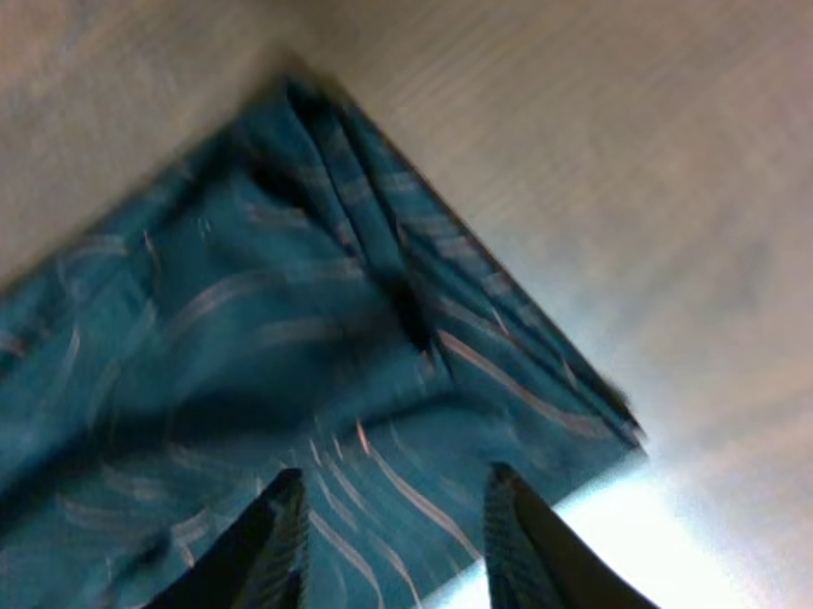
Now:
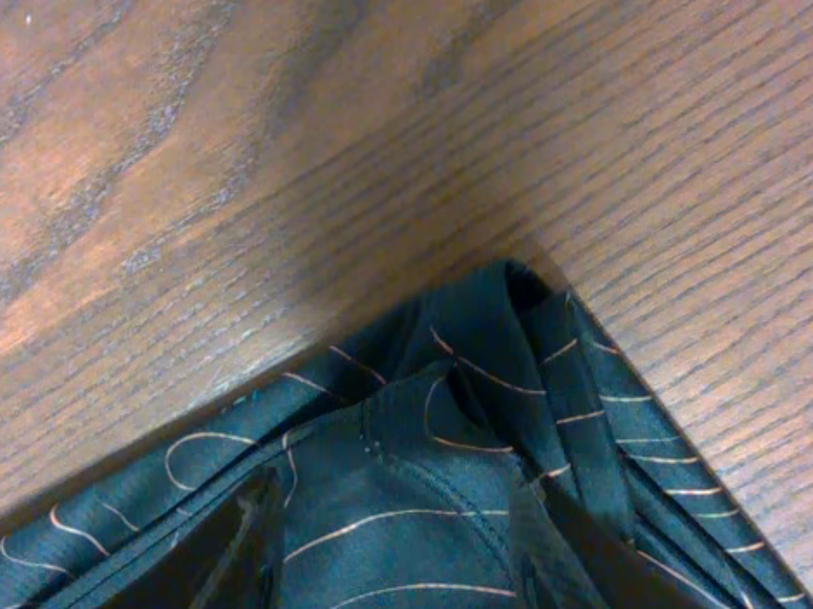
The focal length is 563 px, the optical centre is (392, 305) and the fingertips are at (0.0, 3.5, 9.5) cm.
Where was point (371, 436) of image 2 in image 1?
[205, 225]
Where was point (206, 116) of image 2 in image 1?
out of view
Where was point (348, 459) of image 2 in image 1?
[192, 244]
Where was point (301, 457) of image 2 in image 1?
[161, 250]
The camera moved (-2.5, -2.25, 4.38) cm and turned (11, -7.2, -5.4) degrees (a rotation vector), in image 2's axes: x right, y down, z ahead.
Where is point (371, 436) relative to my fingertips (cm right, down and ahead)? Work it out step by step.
Match in image 1: (205, 225)
Lens distortion: small
With the camera's turn undone = (205, 225) rotated by (-11, 7.2, 5.4) degrees = (285, 321)
Disparity in y = 321 - 436 = -115 px
Pixels from centre = 321 - 305 = 16 px
Depth = (focal length * move down - pixels from centre * move ahead) / disparity = (563 * (-2.25) - 16 * 4.38) / (-115) = (-1266.75 - 70.08) / (-115) = -1336.83 / (-115) = 11.6 cm
Right of the camera = (x - centre x) * depth / focal length = (371 - 392) * 11.6 / 563 = -0.4 cm
Down from the camera = (y - centre y) * depth / focal length = (436 - 305) * 11.6 / 563 = 2.7 cm
From the fingertips = (right, down, depth) - fingertips = (-0.4, 2.7, 11.6) - (0.0, 3.5, 9.5) = (-0.4, -0.8, 2.1) cm
If I closed now, would that point be between the fingertips? no
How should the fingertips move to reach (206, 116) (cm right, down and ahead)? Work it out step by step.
Match in image 1: out of view, so can't triangulate
Depth by eye ~ 12.4 cm
Right of the camera = (x - centre x) * depth / focal length = (206 - 392) * 12.4 / 563 = -4.1 cm
Down from the camera = (y - centre y) * depth / focal length = (116 - 305) * 12.4 / 563 = -4.2 cm
From the fingertips = (right, down, depth) - fingertips = (-4.1, -4.2, 12.4) - (0.0, 3.5, 9.5) = (-4.1, -7.7, 2.9) cm
If I closed now, would that point be between the fingertips? no
